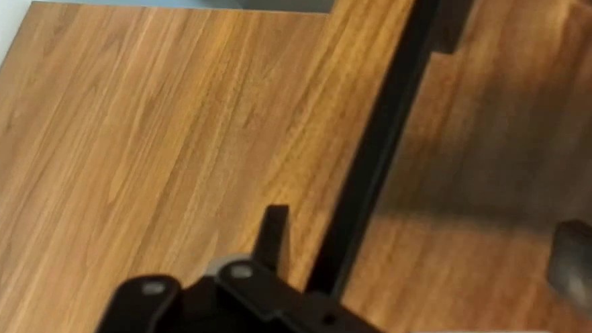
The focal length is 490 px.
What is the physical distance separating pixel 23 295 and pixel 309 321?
1.610ft

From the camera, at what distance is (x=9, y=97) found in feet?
2.107

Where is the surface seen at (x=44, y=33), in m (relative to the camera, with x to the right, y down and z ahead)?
(-0.317, -0.168, 0.645)

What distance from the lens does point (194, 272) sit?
1.247 feet

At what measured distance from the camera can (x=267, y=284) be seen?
0.364 ft

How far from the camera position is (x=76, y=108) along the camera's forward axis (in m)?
0.545

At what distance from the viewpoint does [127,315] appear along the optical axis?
0.331 ft

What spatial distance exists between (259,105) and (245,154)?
1.65 inches

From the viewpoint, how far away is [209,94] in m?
0.433

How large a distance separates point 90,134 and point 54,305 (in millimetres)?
168

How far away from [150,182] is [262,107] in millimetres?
127

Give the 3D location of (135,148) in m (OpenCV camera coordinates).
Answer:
(-0.148, -0.016, 0.466)

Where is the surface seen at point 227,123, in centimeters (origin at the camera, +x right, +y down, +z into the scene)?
(-5.5, -3.6, 40.9)

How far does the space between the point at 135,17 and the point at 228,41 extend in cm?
15.4

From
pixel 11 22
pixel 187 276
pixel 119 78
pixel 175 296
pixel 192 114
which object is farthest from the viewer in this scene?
pixel 11 22

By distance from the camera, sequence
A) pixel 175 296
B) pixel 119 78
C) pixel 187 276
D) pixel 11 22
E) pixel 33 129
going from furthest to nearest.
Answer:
pixel 11 22 → pixel 33 129 → pixel 119 78 → pixel 187 276 → pixel 175 296

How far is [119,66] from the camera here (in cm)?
52.4

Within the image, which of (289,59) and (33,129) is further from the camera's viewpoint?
(33,129)

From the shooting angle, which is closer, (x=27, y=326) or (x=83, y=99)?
(x=27, y=326)

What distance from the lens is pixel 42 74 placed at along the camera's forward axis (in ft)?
2.010

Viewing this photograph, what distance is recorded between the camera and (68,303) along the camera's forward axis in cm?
45.0

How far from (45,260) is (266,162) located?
263 mm

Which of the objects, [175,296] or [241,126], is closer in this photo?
[175,296]
